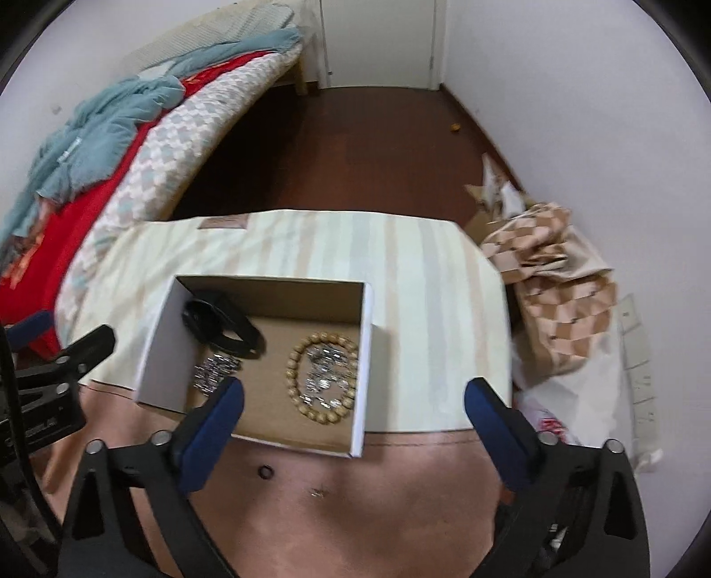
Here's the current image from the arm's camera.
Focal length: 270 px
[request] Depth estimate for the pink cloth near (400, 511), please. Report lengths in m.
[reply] That's 0.178 meters.
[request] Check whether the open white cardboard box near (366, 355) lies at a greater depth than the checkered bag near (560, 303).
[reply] No.
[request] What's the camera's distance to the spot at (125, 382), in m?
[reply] Around 0.226 meters.
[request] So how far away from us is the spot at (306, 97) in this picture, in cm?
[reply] 157.7 centimeters from the camera.
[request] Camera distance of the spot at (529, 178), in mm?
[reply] About 851 millimeters.
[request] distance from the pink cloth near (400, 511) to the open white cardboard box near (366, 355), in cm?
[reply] About 14.4 centimeters, straight-line.
